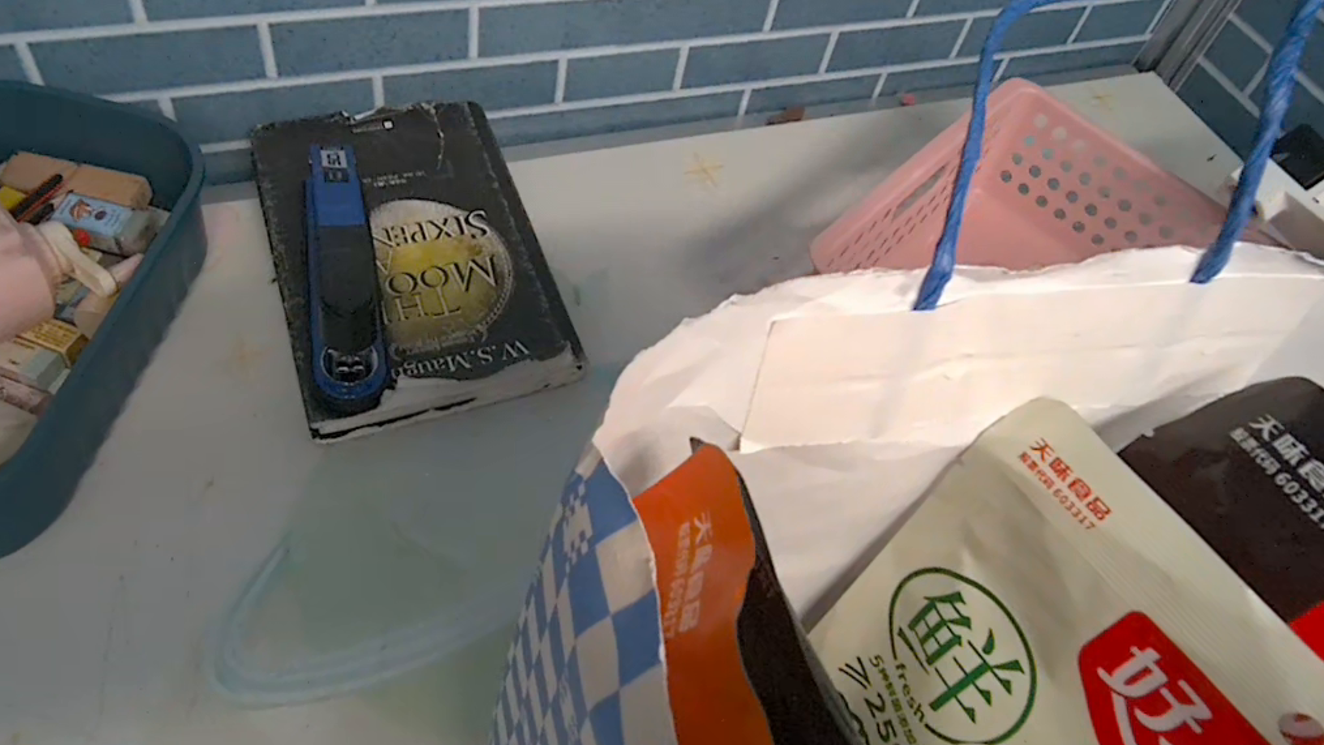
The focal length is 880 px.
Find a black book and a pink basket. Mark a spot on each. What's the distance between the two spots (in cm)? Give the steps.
Black book: pixel (481, 341), depth: about 47.7 cm
Pink basket: pixel (1074, 200), depth: about 57.1 cm
Offset in the image plane: about 38.1 cm
Depth offset = 57.1 - 47.7 = 9.4 cm
Distance = sqrt(offset in the image plane^2 + depth offset^2) = sqrt(38.1^2 + 9.4^2) = 39.2 cm
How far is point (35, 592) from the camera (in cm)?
39.0
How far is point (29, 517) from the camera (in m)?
0.386
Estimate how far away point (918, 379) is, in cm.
21.0
